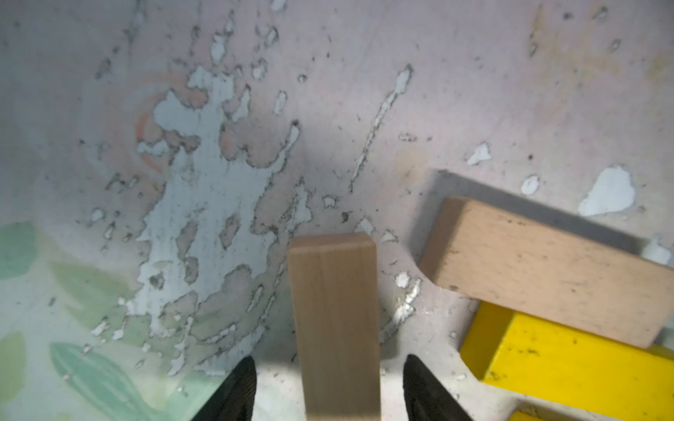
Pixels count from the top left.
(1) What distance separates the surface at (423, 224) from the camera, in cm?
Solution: 8.8
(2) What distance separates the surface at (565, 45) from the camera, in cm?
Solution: 7.6
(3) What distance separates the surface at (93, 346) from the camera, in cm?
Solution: 9.3
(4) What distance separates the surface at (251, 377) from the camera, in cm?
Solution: 8.5
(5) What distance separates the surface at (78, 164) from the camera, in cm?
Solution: 7.8
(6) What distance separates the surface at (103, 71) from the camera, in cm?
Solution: 7.3
